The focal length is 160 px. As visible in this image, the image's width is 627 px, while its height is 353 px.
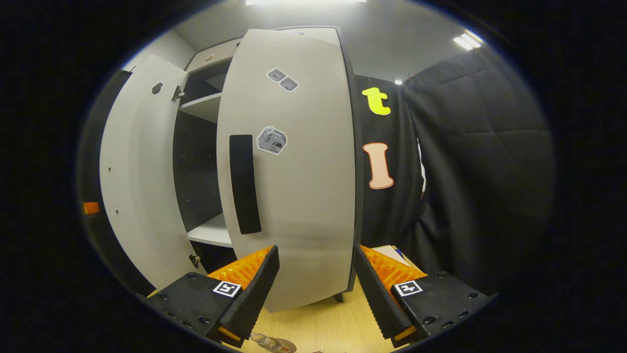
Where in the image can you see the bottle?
(270, 342)

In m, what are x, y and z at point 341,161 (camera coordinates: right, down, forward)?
(0.057, -0.035, 0.319)

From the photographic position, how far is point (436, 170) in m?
0.751

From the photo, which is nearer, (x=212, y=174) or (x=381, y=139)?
(x=212, y=174)

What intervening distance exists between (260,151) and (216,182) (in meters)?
0.499

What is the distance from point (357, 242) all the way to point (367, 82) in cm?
122.3

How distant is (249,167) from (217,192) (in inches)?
19.86

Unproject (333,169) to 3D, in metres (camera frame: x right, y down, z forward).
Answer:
(0.040, -0.017, 0.316)

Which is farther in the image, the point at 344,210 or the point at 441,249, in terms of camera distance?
the point at 441,249

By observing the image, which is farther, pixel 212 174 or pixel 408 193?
pixel 408 193

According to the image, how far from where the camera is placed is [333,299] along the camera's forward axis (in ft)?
1.409

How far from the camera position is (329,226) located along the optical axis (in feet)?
1.075

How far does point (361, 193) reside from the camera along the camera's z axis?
336 millimetres

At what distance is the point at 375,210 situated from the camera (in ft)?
2.979

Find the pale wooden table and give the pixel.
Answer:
(320, 327)

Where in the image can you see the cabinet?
(210, 52)

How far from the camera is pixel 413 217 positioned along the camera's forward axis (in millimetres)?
904

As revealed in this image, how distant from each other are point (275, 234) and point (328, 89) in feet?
1.211

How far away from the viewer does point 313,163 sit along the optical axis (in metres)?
0.306

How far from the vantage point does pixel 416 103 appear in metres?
0.815
